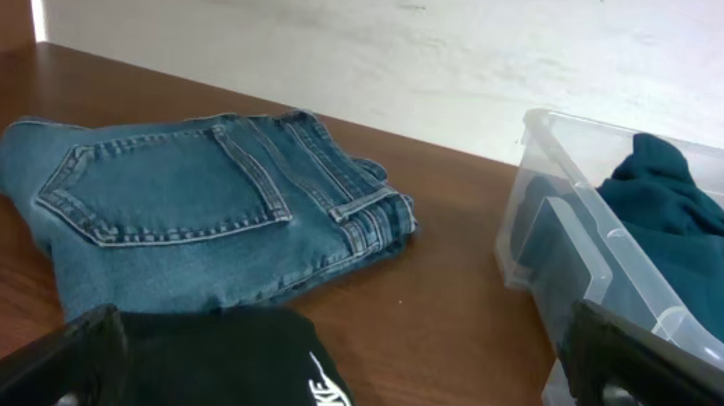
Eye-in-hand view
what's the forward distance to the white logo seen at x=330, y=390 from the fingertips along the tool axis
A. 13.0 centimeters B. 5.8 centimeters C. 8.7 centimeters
C
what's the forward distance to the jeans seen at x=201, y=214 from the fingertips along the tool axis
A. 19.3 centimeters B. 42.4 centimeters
A
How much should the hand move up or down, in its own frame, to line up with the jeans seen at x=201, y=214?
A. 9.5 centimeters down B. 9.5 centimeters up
A
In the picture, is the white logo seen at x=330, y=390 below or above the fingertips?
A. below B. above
A
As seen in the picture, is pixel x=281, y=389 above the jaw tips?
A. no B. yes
A
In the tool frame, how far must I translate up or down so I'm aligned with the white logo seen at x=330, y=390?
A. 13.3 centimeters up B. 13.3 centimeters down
B
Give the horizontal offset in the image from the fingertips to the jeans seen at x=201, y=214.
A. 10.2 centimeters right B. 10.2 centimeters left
B
